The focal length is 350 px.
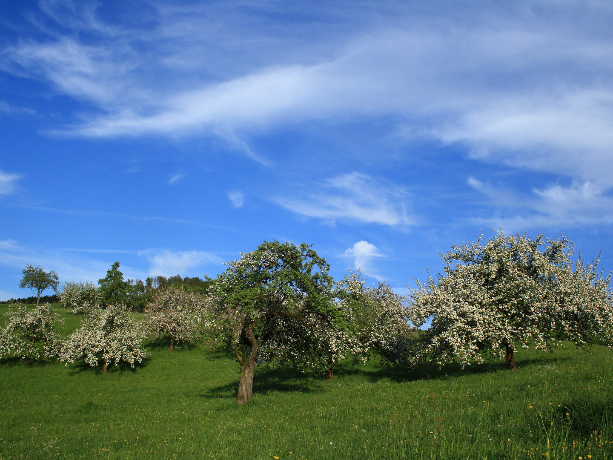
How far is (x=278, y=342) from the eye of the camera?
2506 cm

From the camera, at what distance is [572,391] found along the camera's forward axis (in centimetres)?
1299

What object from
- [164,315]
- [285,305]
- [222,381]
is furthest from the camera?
[164,315]

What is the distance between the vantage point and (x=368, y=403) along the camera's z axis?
17.8 metres

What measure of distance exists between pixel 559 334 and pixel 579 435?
70.1ft

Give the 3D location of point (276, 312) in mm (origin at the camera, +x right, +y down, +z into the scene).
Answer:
(-1986, 5419, 22693)

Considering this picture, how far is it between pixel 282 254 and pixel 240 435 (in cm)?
1095

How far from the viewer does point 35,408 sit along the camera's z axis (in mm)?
26344

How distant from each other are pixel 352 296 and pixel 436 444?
15.5 meters

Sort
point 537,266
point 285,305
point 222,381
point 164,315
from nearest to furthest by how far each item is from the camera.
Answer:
1. point 285,305
2. point 537,266
3. point 222,381
4. point 164,315

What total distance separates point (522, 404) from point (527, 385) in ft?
21.3

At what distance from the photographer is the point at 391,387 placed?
2345cm

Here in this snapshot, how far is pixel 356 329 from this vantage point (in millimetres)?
23326

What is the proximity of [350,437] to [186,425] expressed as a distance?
9.35m

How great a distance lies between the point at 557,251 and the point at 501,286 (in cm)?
657

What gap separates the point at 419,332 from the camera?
2962 centimetres

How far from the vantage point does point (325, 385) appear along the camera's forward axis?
28424 millimetres

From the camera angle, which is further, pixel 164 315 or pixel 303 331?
pixel 164 315

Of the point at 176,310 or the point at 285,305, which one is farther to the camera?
the point at 176,310

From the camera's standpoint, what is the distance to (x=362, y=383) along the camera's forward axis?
94.8ft

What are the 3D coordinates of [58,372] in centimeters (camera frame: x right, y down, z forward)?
(-2876, 1657, 4040)

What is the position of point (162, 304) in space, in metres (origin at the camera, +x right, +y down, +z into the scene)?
(-24.21, 12.58, 58.54)
